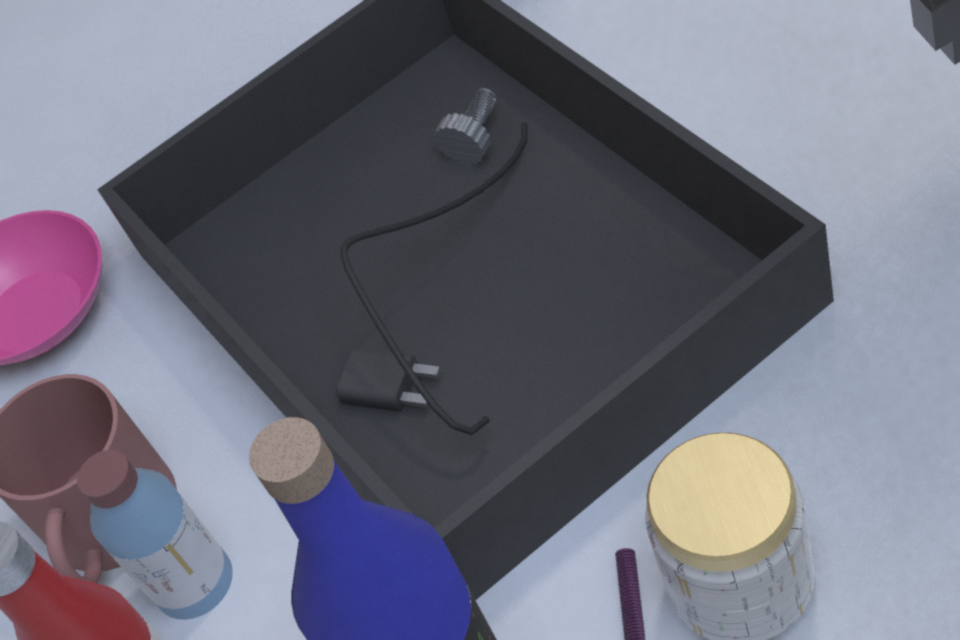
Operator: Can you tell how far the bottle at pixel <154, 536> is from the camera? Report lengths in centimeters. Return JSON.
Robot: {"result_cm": 86.6}
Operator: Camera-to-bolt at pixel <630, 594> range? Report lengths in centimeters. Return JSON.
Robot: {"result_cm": 85.6}
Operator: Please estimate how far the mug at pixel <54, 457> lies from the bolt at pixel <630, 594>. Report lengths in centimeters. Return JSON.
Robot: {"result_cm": 39.1}
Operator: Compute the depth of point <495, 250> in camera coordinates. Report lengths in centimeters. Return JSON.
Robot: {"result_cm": 104.7}
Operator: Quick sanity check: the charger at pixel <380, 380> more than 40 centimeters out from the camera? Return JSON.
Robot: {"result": true}
